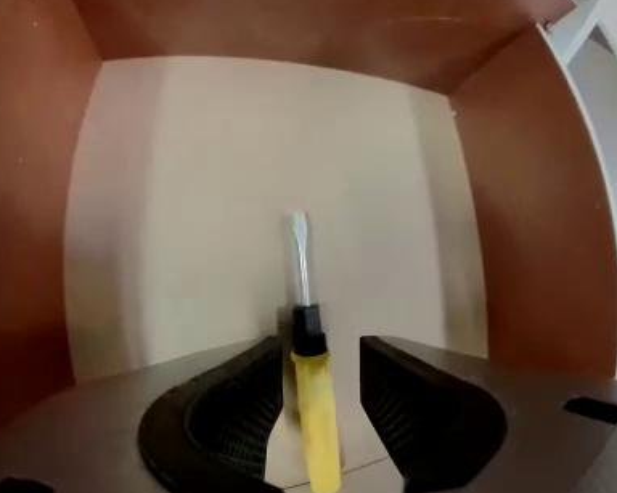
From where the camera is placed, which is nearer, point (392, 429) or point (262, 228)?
point (392, 429)

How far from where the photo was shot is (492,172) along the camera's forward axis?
0.144 metres

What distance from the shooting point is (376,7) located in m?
0.094

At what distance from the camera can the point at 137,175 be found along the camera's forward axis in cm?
11.3

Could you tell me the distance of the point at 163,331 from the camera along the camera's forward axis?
0.369ft

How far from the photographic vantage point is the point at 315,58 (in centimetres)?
13.5

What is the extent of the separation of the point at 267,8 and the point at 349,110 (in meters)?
0.081

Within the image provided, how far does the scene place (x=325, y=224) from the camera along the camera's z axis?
0.138 m

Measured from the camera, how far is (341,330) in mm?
137

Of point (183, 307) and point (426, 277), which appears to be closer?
point (183, 307)

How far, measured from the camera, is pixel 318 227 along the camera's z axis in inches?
5.39

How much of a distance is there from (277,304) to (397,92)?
0.175m

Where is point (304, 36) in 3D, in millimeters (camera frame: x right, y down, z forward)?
(-3, -127, 116)

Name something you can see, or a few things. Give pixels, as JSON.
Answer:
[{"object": "screwdriver", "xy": [315, 419]}]

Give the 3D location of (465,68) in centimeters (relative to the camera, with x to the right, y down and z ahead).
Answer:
(12.0, -13.4, 13.6)

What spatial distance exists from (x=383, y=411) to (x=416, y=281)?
91 millimetres

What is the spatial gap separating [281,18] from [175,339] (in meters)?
0.183

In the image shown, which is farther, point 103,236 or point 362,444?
point 362,444
